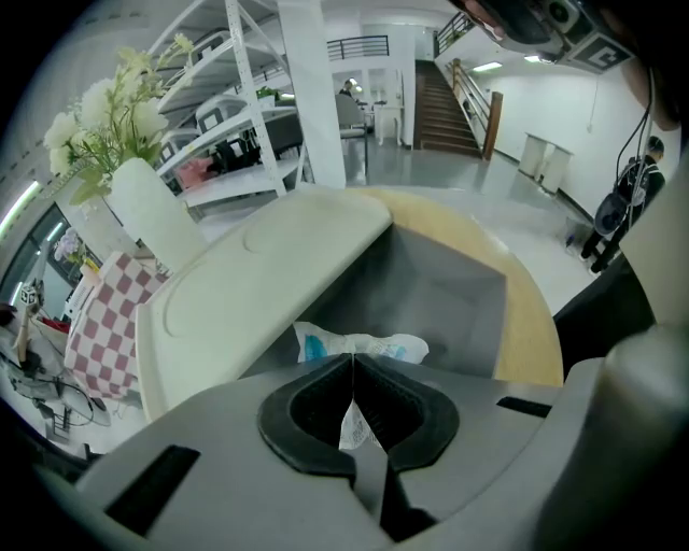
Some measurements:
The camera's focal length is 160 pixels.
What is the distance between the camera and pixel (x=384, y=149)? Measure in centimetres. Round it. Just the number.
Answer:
243
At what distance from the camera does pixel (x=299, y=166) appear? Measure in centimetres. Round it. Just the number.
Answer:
107
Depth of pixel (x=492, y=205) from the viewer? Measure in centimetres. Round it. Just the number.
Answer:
114
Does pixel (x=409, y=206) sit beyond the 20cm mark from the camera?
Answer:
yes
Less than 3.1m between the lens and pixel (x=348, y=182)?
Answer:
yes
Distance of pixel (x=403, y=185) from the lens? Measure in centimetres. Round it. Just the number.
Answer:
135
